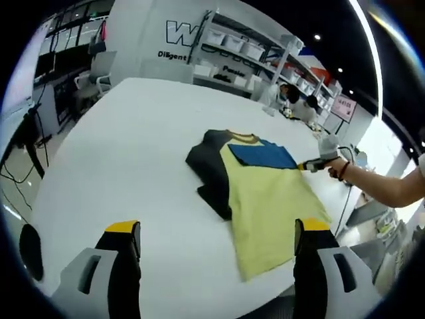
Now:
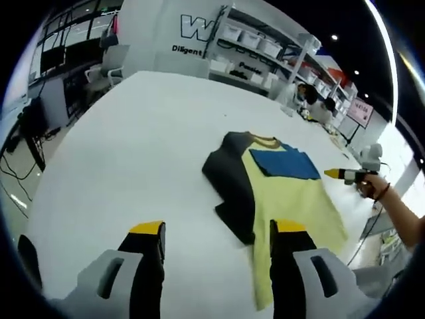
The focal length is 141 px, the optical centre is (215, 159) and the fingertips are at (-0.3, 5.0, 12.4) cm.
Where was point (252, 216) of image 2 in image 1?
[227, 196]
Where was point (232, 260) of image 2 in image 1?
[213, 235]
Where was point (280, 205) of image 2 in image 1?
[255, 189]
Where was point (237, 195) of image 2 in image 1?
[215, 180]
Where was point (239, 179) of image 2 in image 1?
[217, 168]
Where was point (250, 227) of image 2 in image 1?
[226, 204]
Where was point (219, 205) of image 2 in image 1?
[200, 187]
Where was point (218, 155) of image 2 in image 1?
[199, 150]
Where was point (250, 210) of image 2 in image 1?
[226, 190]
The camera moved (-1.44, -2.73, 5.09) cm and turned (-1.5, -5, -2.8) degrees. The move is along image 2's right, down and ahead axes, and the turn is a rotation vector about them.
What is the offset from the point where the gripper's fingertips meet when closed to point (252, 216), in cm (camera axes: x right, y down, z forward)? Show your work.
Same point in image 1: (227, 196)
Lens distortion: too large to triangulate
Depth ≈ 20.3 cm
Right of the camera ≈ 5.8 cm
Down from the camera ≈ 9.0 cm
From the fingertips = (right, down, depth) - fingertips = (5.8, 9.0, 20.3) - (-0.3, 5.0, 12.4) = (6.1, 4.0, 7.9) cm
Would closing now pinch that exact spot? no
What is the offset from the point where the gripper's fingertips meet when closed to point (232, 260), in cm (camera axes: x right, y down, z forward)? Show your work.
Same point in image 1: (213, 235)
Lens distortion: too large to triangulate
Depth ≈ 16.0 cm
Right of the camera ≈ 2.4 cm
Down from the camera ≈ 14.2 cm
From the fingertips = (right, down, depth) - fingertips = (2.4, 14.2, 16.0) - (-0.3, 5.0, 12.4) = (2.7, 9.2, 3.6) cm
Would closing now pinch that exact spot? no
